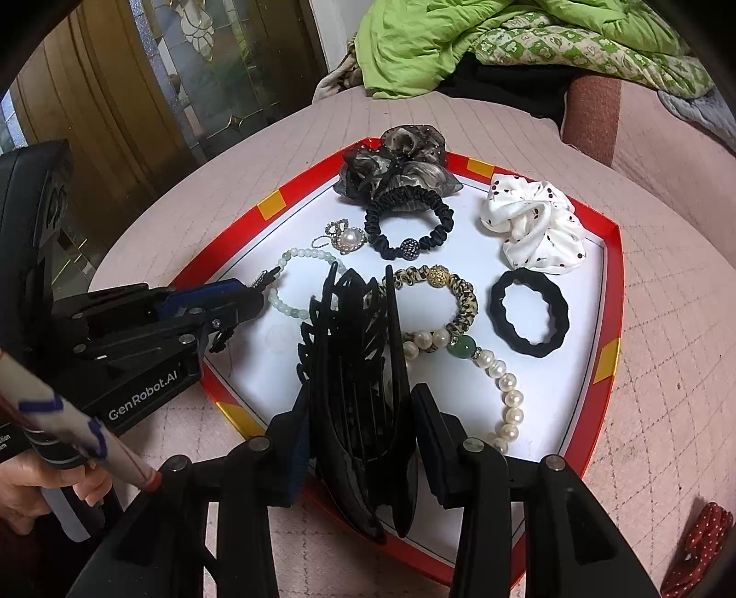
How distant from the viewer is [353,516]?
3.33 inches

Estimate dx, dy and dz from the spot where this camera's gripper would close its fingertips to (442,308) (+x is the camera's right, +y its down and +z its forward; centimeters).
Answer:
(4.4, -4.2, 2.8)

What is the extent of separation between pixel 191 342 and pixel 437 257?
0.152 m

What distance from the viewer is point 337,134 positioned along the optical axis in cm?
36.4

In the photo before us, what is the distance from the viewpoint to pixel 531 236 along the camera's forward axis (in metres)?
0.143

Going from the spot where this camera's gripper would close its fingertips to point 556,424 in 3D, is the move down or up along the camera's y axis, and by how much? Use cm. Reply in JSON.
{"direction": "down", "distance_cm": 1.8}

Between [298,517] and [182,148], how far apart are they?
93.8 centimetres

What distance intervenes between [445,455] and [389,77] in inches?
23.20

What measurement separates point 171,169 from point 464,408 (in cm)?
93.6

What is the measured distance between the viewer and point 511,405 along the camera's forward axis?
12.2 centimetres

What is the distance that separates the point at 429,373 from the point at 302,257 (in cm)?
12.1

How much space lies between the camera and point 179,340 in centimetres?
9.5

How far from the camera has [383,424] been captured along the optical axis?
0.345 feet

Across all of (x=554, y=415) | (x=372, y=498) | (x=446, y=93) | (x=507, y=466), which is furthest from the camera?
(x=446, y=93)

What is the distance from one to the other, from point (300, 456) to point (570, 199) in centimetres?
25.0

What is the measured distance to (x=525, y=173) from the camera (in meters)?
0.249

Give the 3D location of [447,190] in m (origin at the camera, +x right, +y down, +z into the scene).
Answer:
(0.069, -0.104, 0.208)

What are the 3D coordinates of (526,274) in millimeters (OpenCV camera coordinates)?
(101, -26, 153)

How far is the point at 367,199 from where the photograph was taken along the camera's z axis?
19.9cm

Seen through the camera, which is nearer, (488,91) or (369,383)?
(369,383)

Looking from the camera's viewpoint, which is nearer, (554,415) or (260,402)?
(554,415)

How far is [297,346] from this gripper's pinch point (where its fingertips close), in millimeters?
53

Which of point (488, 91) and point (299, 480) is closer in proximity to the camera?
point (299, 480)

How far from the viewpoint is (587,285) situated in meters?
0.154

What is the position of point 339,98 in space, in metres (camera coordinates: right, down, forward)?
(-0.051, -0.476, 0.481)

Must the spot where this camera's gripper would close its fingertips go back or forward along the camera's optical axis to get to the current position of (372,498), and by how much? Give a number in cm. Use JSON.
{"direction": "back", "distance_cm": 3.6}

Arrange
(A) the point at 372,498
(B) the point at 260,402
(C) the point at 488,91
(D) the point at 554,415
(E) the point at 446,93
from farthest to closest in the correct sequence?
(E) the point at 446,93
(C) the point at 488,91
(B) the point at 260,402
(D) the point at 554,415
(A) the point at 372,498
